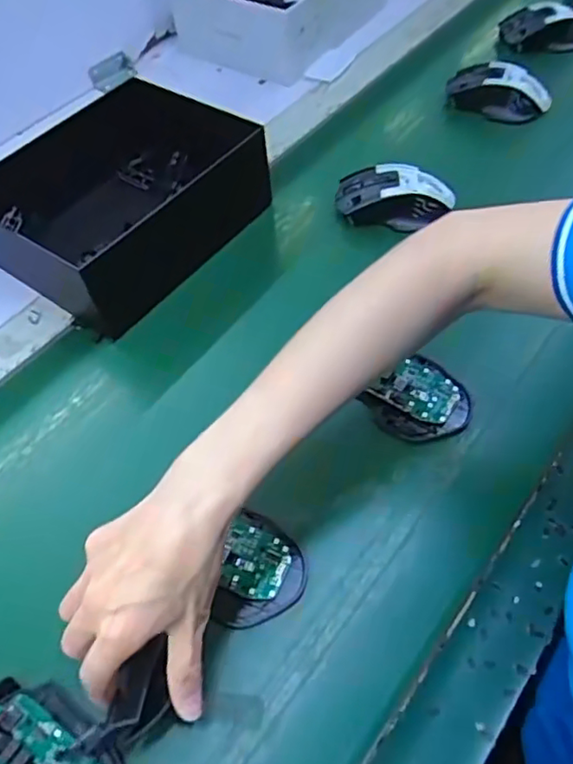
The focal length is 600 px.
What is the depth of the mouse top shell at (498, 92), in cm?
64.3
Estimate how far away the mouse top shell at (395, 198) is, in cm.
57.1
